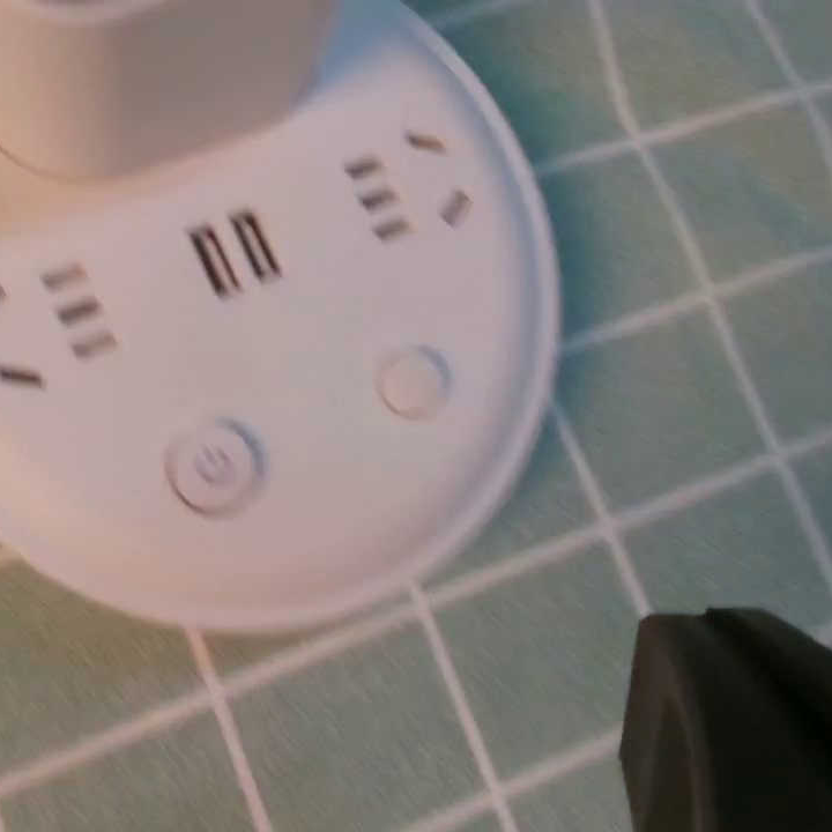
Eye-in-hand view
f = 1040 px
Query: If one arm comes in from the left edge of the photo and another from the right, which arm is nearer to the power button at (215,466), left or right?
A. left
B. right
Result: A
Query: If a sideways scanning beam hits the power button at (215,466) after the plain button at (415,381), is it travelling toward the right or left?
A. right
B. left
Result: B
